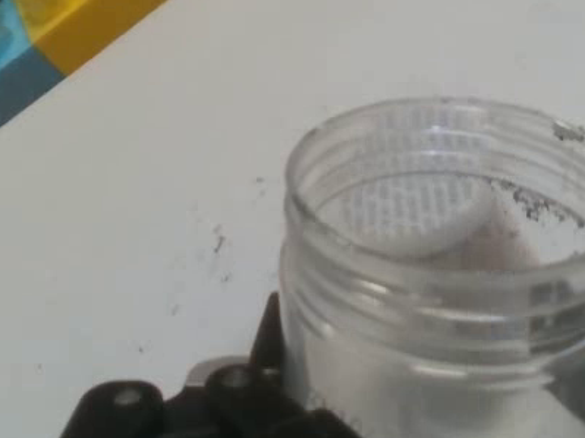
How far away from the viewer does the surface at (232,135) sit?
57.2 centimetres
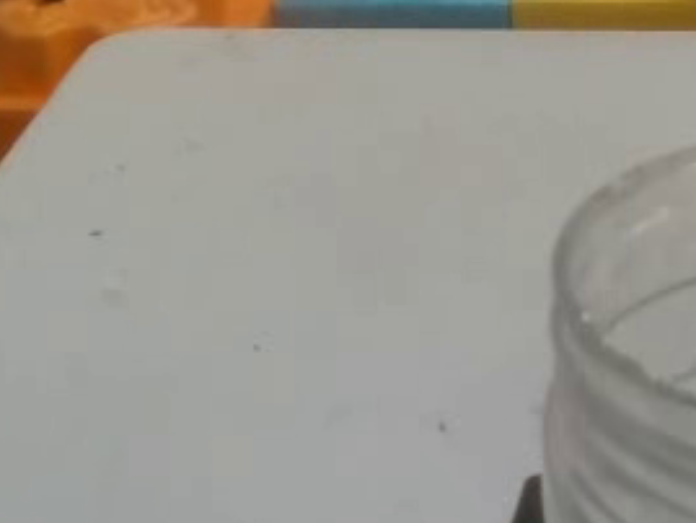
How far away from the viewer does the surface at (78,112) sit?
64.3 centimetres
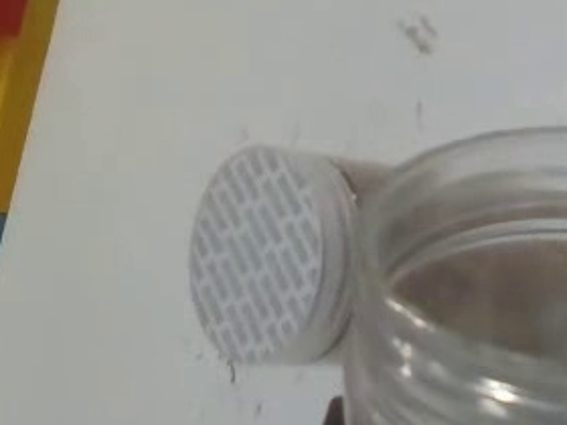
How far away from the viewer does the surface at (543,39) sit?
42.3 centimetres
